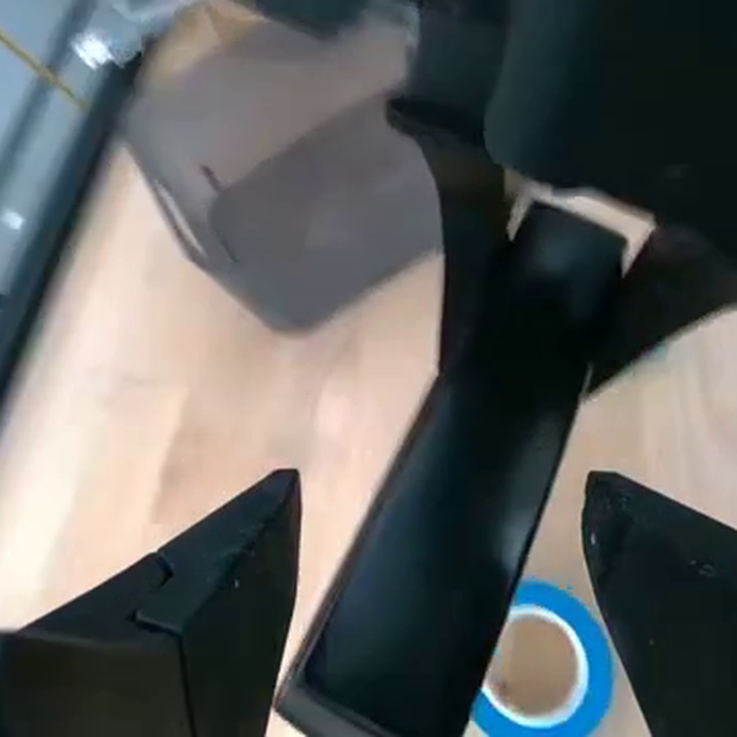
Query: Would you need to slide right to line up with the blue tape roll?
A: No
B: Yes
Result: B: Yes
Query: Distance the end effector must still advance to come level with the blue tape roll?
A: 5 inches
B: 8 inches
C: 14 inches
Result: A: 5 inches
